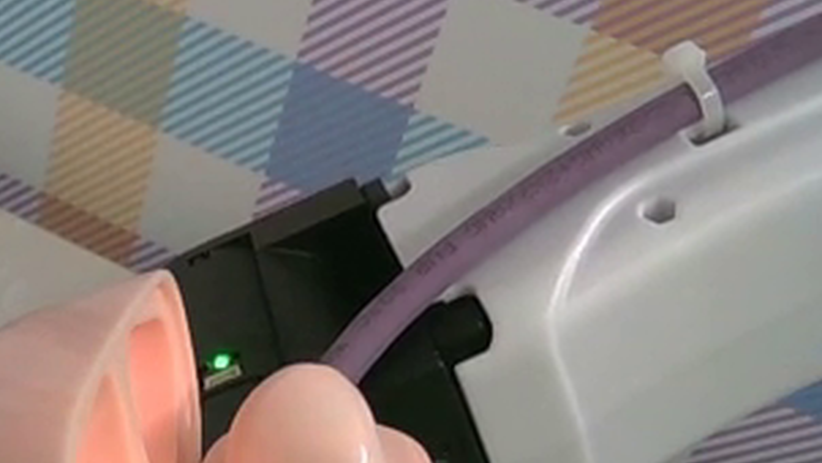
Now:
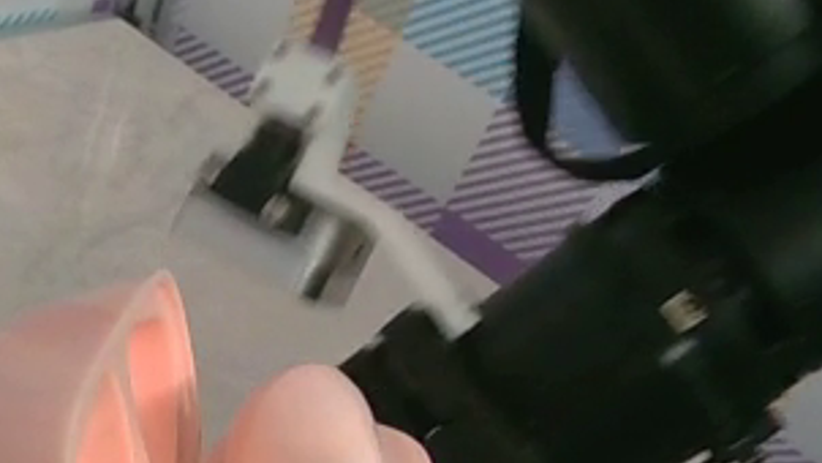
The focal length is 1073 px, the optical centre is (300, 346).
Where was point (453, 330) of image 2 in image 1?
moved
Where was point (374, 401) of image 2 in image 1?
moved
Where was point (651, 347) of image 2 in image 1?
hidden
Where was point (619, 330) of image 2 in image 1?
hidden
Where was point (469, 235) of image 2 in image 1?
hidden
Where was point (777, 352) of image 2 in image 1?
moved
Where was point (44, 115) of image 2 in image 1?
out of view
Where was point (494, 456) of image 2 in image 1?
moved
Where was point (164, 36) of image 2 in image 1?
out of view
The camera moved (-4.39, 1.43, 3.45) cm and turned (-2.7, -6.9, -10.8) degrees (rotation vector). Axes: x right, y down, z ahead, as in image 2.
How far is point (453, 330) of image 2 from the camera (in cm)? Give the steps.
Match in image 1: it moved, so can't triangulate
Depth ≈ 23.2 cm
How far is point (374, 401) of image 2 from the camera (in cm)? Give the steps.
Match in image 1: it moved, so can't triangulate
Depth ≈ 22.3 cm
